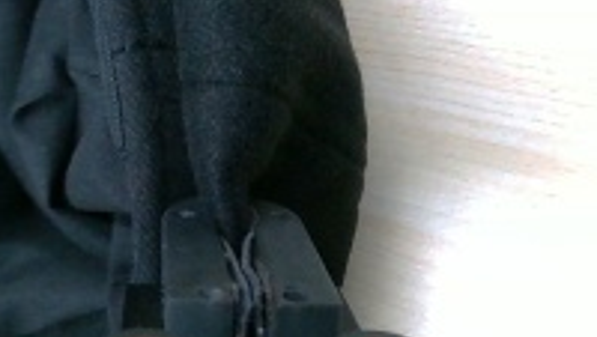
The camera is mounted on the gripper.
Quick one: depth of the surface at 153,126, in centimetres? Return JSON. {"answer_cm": 10.6}
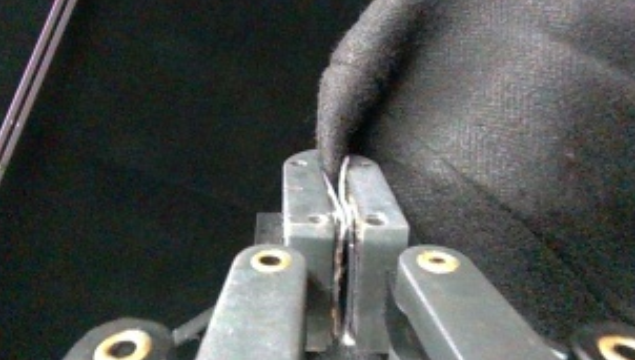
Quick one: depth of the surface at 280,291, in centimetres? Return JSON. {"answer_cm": 6.9}
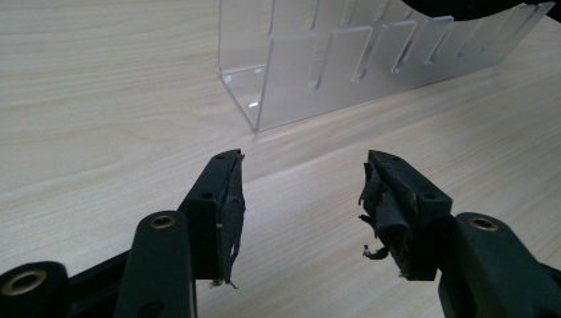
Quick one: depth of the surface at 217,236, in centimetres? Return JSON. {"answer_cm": 7.3}
